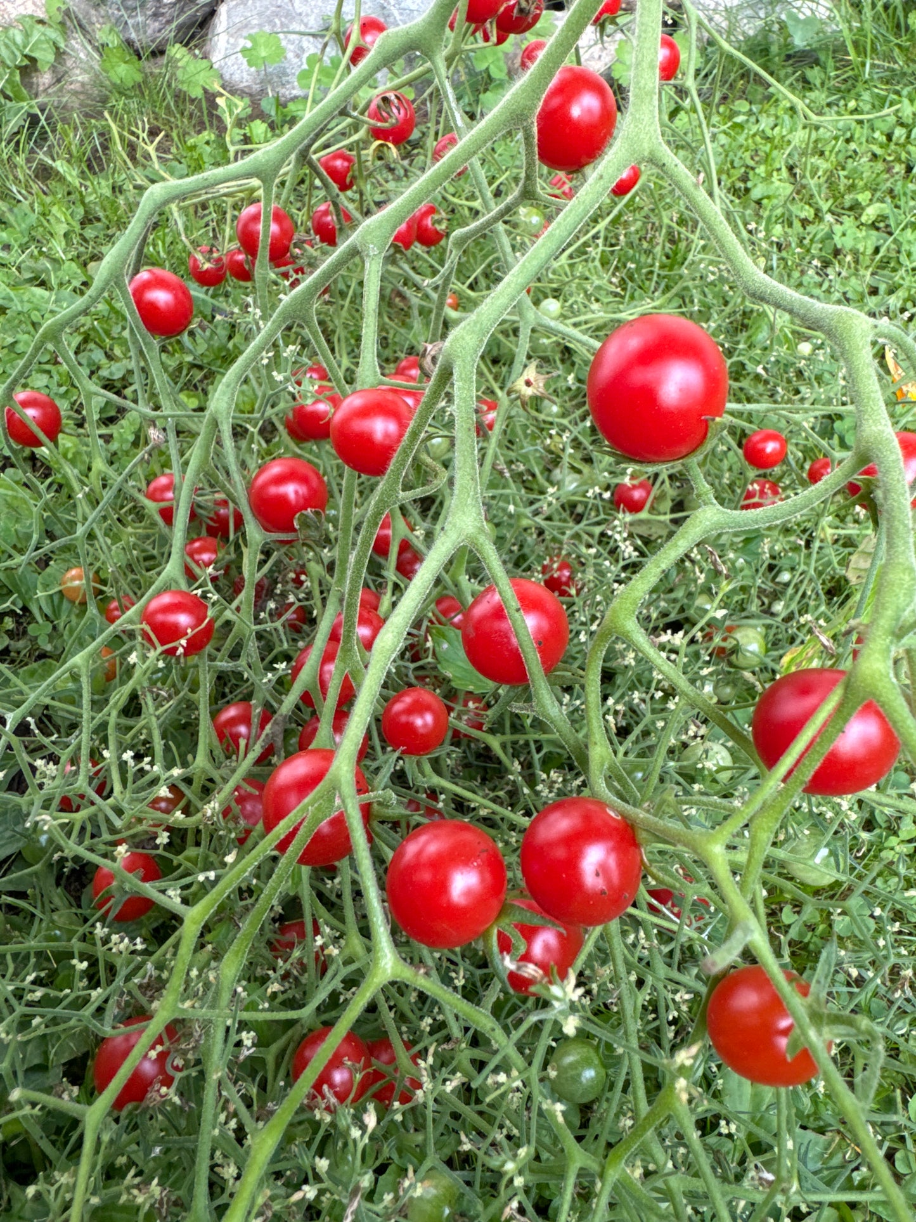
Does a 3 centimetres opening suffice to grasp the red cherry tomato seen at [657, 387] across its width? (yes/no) yes
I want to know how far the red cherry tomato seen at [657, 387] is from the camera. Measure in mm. 147 millimetres
